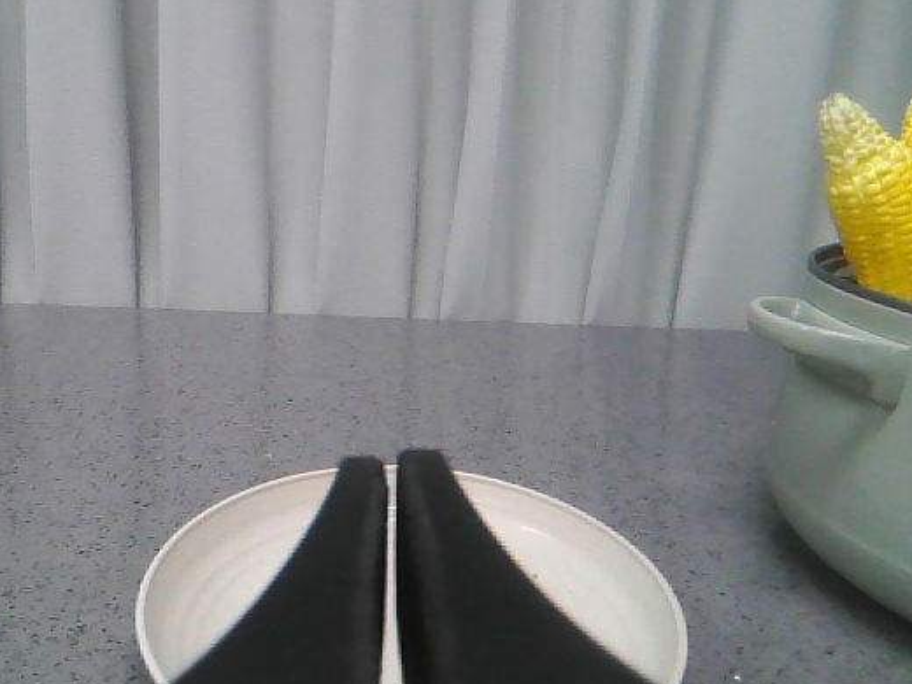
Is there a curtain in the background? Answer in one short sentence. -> Yes, a curtain hangs in the background.
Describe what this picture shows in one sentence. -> A dark two-fingered gripper is over a white plate on a speckled grey surface, with a pale green pot holding yellow corn at the right and a light grey curtain behind.
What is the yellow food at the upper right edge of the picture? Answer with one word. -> Corn
On which side, left or right, of the fingers is the pot at pixel x=883, y=451? -> Right.
How far must the end effector travel sideways and vertically to aim directly at the white plate at pixel x=583, y=565, in mm? -> 83 millimetres to the right / 169 millimetres down.
Robot, how far forward along the gripper's pointing direction is the white plate at pixel x=583, y=565 from your fingertips, in mm? -> 195 millimetres.
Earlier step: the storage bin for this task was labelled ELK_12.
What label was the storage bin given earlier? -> It was labelled ELK_12.
